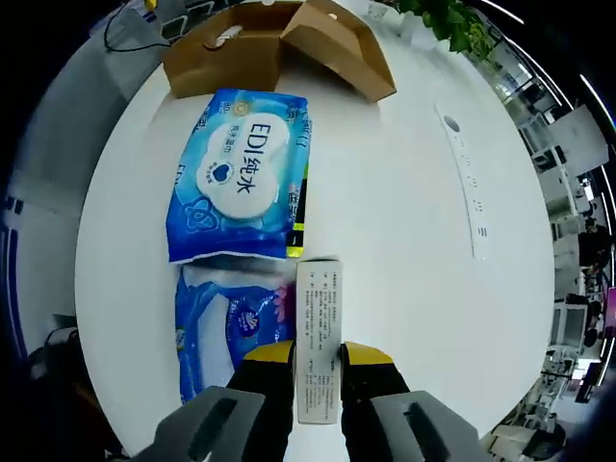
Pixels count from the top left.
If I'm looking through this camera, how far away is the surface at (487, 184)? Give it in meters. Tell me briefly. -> The camera is separated from the surface at (487, 184) by 0.264 m.
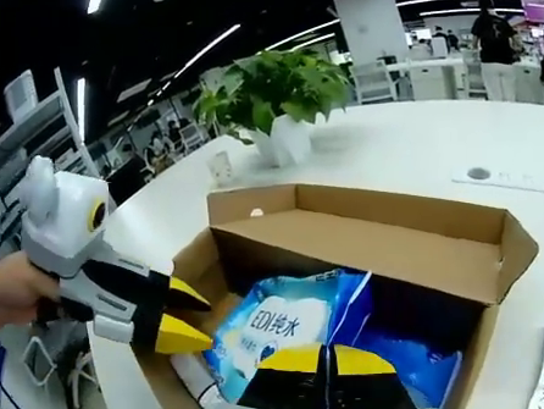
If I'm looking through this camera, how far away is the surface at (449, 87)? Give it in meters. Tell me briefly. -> The camera is separated from the surface at (449, 87) by 2.267 m.
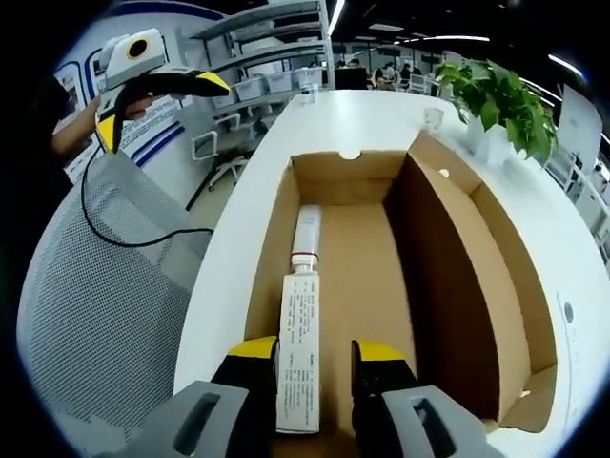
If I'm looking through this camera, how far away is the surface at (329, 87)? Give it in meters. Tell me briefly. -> The camera is separated from the surface at (329, 87) by 1.509 m.
